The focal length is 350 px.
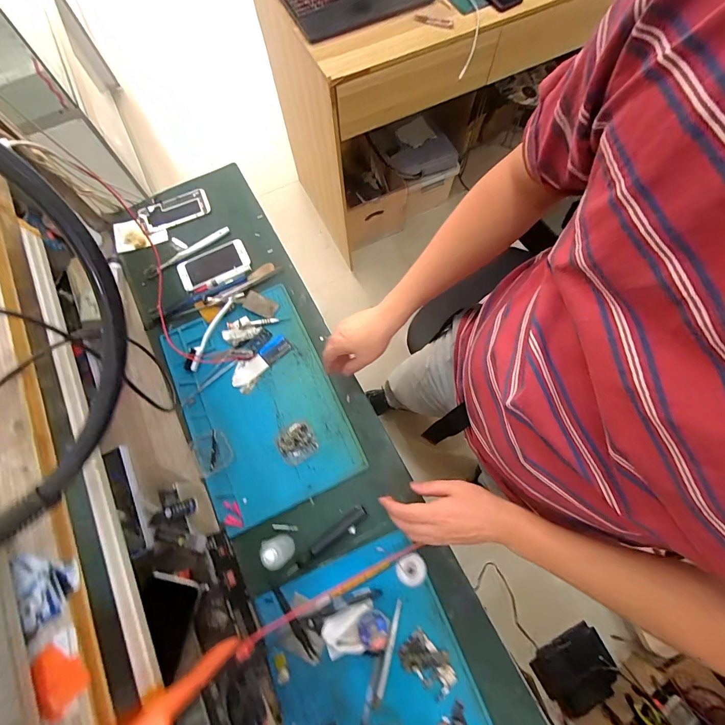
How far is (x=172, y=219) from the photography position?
731mm

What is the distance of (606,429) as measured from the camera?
0.849 ft

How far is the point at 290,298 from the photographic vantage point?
668 millimetres

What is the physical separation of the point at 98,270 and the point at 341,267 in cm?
133.3

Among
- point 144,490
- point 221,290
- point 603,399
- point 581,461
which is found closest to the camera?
point 603,399

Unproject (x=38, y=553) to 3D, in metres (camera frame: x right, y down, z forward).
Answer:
(-0.250, 0.147, 0.272)

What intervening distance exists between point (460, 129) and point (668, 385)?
5.566ft

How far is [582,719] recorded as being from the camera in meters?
0.961

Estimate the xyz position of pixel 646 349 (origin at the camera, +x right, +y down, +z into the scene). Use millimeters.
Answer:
(180, -8, 224)

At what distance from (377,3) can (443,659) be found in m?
1.354

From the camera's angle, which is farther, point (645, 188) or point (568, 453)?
point (568, 453)

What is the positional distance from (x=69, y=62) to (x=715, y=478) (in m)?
2.475

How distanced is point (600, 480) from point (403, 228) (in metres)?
1.475

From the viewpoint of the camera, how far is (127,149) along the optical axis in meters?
2.116

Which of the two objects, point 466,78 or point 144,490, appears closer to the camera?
point 144,490

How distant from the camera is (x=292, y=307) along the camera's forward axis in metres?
0.664

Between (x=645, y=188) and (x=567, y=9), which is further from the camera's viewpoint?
(x=567, y=9)

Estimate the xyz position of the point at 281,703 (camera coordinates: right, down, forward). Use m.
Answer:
(-0.110, 0.463, 0.479)

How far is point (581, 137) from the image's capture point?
0.267 m

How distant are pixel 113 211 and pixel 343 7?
2.459 ft

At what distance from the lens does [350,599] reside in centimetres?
50.1

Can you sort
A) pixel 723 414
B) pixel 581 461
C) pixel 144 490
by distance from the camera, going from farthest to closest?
pixel 144 490 → pixel 581 461 → pixel 723 414

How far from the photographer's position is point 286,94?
3.650 ft
